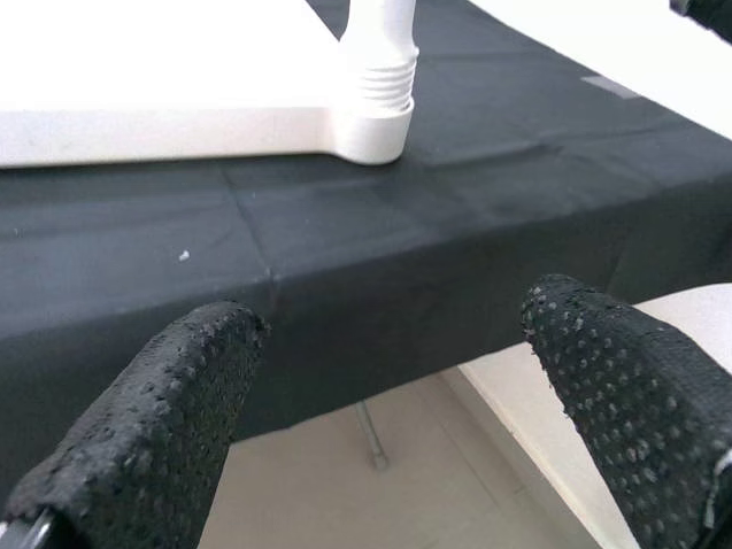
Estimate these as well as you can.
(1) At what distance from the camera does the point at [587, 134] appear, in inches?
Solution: 16.2 inches.
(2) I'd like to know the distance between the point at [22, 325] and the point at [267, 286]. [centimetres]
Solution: roughly 10.9 centimetres
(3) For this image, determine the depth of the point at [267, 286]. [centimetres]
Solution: Looks like 24.4 centimetres.
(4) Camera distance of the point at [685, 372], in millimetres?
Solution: 64 millimetres.
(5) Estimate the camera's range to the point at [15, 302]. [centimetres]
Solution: I'd say 21.3 centimetres.
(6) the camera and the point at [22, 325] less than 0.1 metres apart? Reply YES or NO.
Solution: NO.
